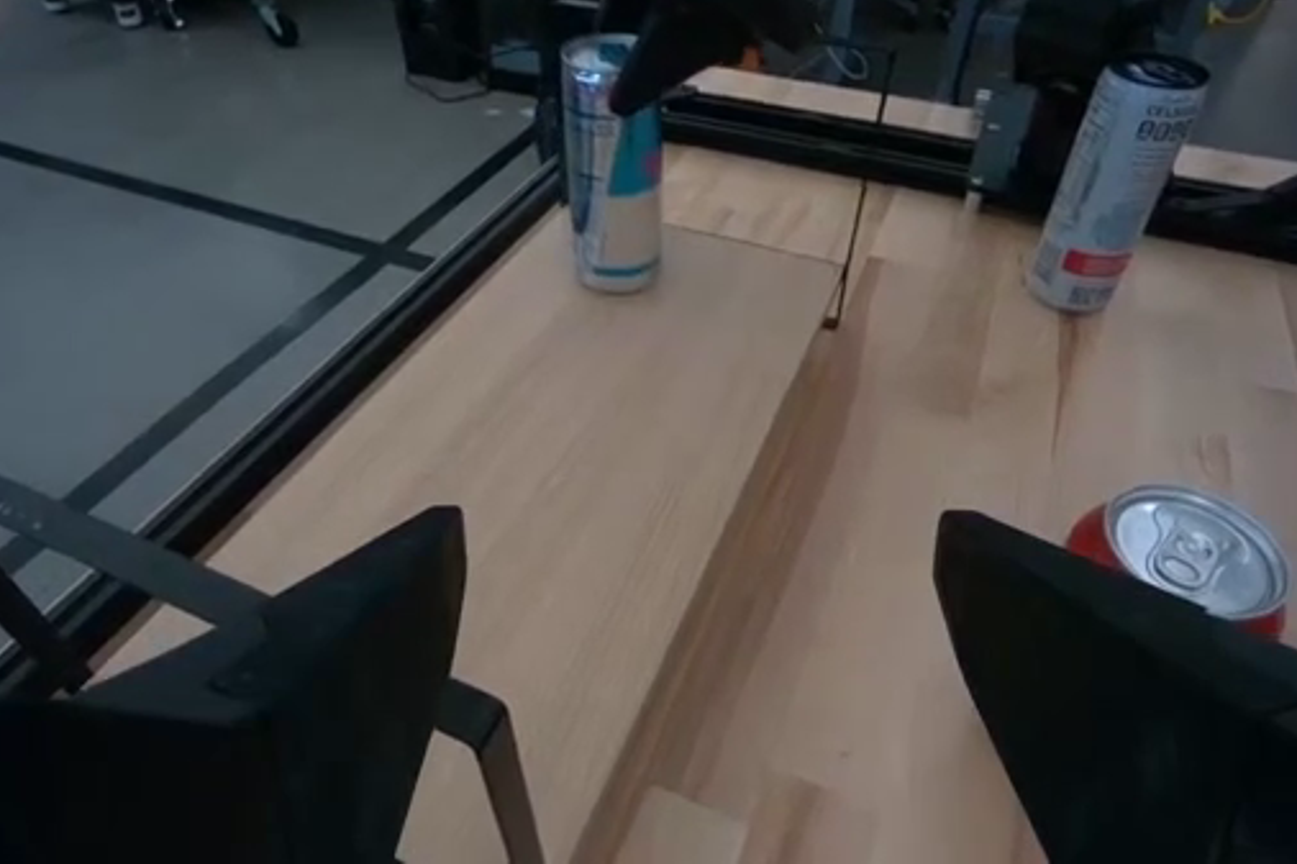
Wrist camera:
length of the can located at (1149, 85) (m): 0.161
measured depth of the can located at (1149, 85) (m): 0.465
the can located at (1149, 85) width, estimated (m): 0.055
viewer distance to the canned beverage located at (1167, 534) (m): 0.270
